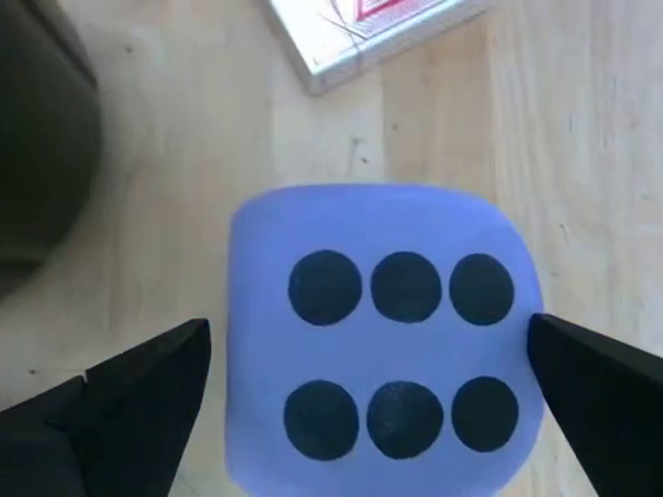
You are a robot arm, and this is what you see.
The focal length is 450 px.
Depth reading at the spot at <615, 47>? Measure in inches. 7.7 inches
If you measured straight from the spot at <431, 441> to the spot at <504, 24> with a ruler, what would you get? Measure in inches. 7.0 inches
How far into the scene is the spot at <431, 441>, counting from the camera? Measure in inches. 4.0 inches
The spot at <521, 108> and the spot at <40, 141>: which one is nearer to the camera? the spot at <40, 141>
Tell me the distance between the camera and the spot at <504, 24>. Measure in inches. 7.6 inches
